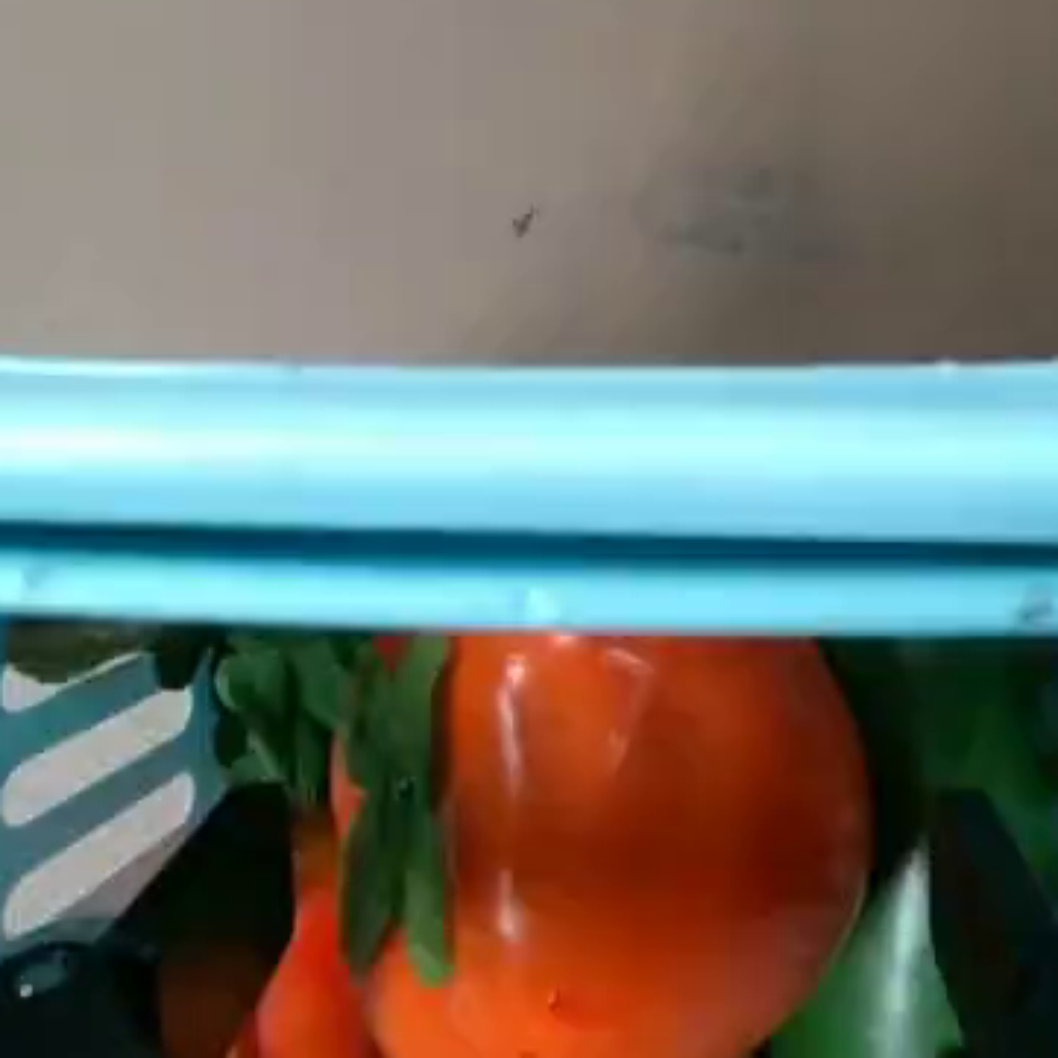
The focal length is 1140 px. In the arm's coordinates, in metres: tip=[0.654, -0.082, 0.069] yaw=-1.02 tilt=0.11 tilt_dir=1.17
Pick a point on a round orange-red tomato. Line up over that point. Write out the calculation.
Round orange-red tomato: at (608, 848)
Going straight down, the gripper lands at: (618, 803)
Error right in the picture: about 0.001 m
Error up in the picture: about 0.001 m
Picture right, in the arm's axes = (cos(yaw), sin(yaw)) = (cos(-1.02), sin(-1.02)) = (0.523, -0.852)
Picture up, in the arm's axes = (-sin(yaw), cos(yaw)) = (0.852, 0.523)
Move = error right * picture right + error up * picture up = 0.001 * (0.523, -0.852) + 0.001 * (0.852, 0.523) = (0.001, 0.000) m
Goal = tip + move = (0.654, -0.082) + (0.001, 0.000) = (0.655, -0.082) m
Distance to move = sqrt(0.001^2 + 0.000^2) = 0.001 m
Lined up already (within 0.02 m)? 0.001 < 0.02, so yes
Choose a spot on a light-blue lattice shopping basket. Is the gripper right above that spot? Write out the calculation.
Light-blue lattice shopping basket: at (619, 487)
Going straight down, the gripper lands at: (618, 803)
Error right in the picture: about 0.012 m
Error up in the picture: about 0.052 m
Picture right, in the arm's axes = (cos(yaw), sin(yaw)) = (cos(-1.02), sin(-1.02)) = (0.523, -0.852)
Picture up, in the arm's axes = (-sin(yaw), cos(yaw)) = (0.852, 0.523)
Move = error right * picture right + error up * picture up = 0.012 * (0.523, -0.852) + 0.052 * (0.852, 0.523) = (0.051, 0.017) m
Goal = tip + move = (0.654, -0.082) + (0.051, 0.017) = (0.705, -0.065) m
Distance to move = sqrt(0.051^2 + 0.017^2) = 0.054 m
Lined up (within 0.02 m)? 0.054 >= 0.02, so no
